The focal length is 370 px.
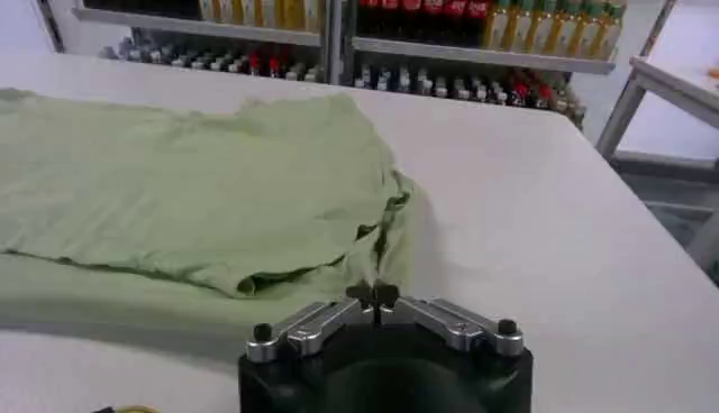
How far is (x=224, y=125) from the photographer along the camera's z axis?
48.4 cm

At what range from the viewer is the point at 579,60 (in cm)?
118.5

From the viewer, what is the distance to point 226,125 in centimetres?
48.5

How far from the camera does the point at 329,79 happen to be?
3.849 ft

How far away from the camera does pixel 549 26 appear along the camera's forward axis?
1.150m

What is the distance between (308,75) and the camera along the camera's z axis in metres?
1.237
